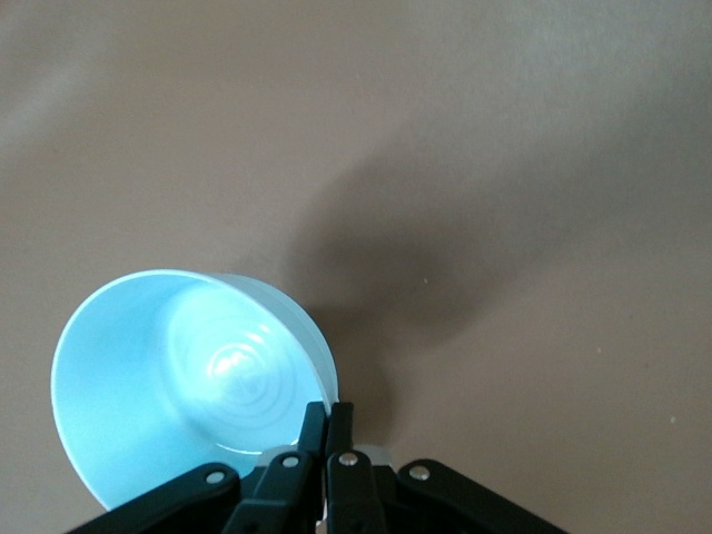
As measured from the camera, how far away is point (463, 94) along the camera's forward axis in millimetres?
235

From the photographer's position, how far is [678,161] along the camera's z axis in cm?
22.2

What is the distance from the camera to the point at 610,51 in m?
0.218

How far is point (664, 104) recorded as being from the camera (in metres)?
0.218

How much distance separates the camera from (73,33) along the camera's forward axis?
26.7 cm

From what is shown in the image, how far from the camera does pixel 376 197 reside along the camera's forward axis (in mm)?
256

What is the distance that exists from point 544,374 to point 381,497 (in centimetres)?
18.7

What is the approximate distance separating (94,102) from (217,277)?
7.88 inches

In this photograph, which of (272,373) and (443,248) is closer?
(272,373)

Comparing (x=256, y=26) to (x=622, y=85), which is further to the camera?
(x=256, y=26)

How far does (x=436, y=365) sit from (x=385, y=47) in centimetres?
19.0

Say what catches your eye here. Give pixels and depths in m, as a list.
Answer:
- blue bowl (188, 379): 0.207 m

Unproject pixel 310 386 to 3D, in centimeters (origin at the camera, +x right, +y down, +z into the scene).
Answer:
(-2.2, 5.5, 20.0)

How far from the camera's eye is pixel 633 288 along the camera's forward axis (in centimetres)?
23.9

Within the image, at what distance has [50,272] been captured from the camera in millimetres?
309

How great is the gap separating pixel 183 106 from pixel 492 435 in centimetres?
28.5

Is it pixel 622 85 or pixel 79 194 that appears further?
pixel 79 194

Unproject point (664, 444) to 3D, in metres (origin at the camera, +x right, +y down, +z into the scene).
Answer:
(0.182, 0.105, 0.254)
